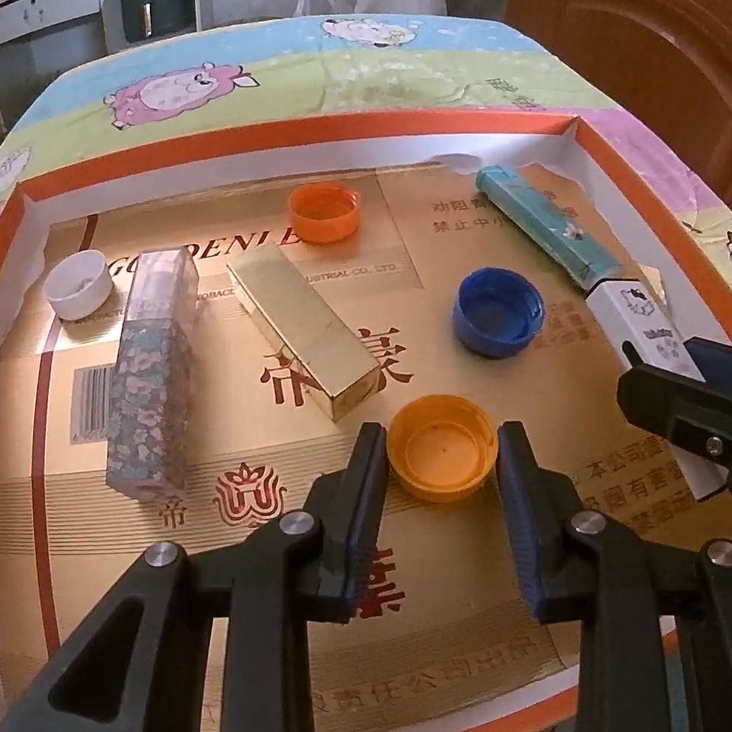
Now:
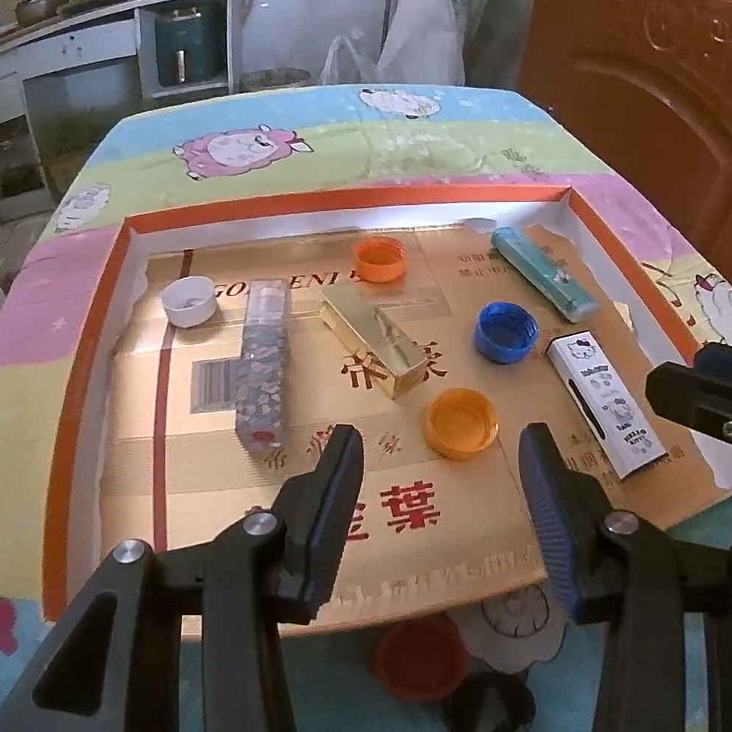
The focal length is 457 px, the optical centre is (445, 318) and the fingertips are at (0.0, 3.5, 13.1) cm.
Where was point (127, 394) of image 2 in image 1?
[5, 417]
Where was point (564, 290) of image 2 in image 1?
[577, 249]
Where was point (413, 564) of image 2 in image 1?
[366, 668]
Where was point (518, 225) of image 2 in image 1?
[510, 163]
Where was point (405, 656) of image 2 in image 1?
out of view
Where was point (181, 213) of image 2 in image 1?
[82, 170]
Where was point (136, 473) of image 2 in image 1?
[15, 526]
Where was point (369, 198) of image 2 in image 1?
[317, 132]
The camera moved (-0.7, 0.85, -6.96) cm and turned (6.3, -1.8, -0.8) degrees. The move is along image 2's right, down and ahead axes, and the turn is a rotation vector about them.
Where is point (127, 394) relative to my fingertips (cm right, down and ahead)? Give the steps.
Match in image 1: (5, 417)
Lens distortion: too large to triangulate
Depth ≈ 17.4 cm
Right of the camera ≈ -14.8 cm
Down from the camera ≈ 3.5 cm
From the fingertips = (right, down, depth) − fingertips = (-14.8, 3.5, 17.4) − (0.0, 3.5, 13.1) = (-14.8, 0.0, 4.3) cm
If I closed now, would that point be between the fingertips? no
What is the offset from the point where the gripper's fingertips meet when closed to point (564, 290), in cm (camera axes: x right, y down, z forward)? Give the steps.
Match in image 1: (577, 249)
Lens distortion: small
Corrected for the turn = (577, 249) rotated by (-6.3, 1.8, 0.8) degrees = (592, 301)
Disparity in x = 592 − 564 = 28 px
Pixels from centre = 592 − 445 = 147 px
Depth = (focal length × move right − pixels from centre × move ahead) / disparity = (457 × (-0.7) − 147 × (-6.96)) / 28 = (-319.9 − (-1023.12)) / 28 = 703.22 / 28 = 25.1 cm
Right of the camera ≈ 6.7 cm
Down from the camera ≈ -1.6 cm
From the fingertips = (right, down, depth) − fingertips = (6.7, -1.6, 25.1) − (0.0, 3.5, 13.1) = (6.7, -5.1, 12.0) cm
If I closed now, would that point be between the fingertips? no
